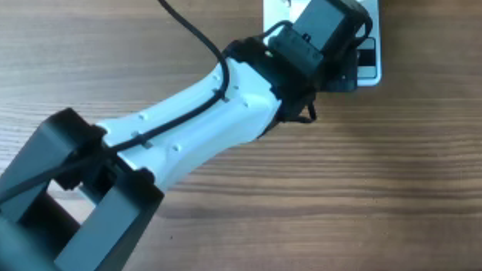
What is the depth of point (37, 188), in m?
0.448
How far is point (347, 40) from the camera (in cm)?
68.5
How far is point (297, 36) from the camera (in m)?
0.667
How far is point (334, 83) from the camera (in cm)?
79.1
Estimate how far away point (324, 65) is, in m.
0.735
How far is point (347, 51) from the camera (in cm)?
78.1
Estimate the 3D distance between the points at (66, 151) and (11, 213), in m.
0.055
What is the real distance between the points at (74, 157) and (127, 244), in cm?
7.6
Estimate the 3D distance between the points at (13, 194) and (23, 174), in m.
0.015
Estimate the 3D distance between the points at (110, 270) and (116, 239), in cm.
3.4
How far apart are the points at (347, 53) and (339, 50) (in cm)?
9.5
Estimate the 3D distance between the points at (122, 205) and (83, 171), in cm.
5.9
